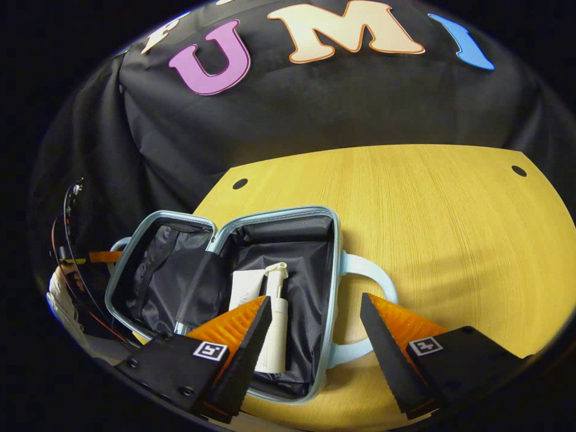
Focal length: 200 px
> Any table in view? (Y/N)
Y
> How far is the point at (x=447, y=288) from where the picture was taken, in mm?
181 mm
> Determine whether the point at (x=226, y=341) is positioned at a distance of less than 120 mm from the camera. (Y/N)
Y
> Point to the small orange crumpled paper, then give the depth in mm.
The camera can't see the small orange crumpled paper from here.
